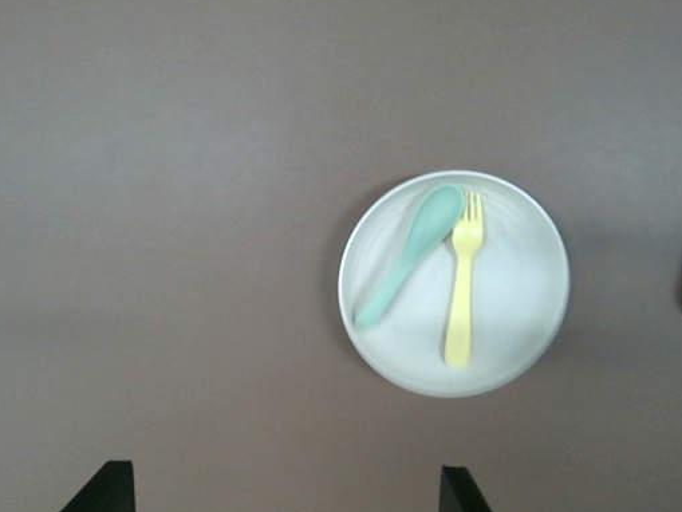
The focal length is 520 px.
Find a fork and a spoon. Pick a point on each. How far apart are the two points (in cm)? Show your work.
Fork: pixel (462, 299), depth ≈ 45.9 cm
Spoon: pixel (409, 255), depth ≈ 44.6 cm
Offset across the image ≈ 6.3 cm
Depth offset = 45.9 - 44.6 = 1.3 cm
Straight-line distance = √(offset across the image² + depth offset²) = √(6.3² + 1.3²) = 6.4 cm
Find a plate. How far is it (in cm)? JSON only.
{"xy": [517, 312], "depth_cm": 45.9}
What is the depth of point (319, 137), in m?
0.45
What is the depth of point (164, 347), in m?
0.49
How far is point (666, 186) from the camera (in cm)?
44.1
